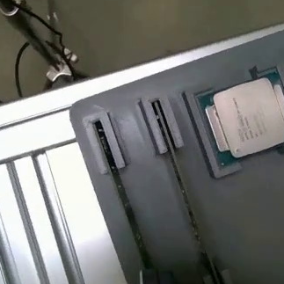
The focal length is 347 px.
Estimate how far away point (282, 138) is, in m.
0.210
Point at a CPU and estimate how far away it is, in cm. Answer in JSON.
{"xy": [252, 118], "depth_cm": 21.0}
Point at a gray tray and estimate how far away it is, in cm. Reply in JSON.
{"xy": [273, 226], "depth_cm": 22.2}
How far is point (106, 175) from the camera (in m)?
0.222
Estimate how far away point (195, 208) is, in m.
0.221
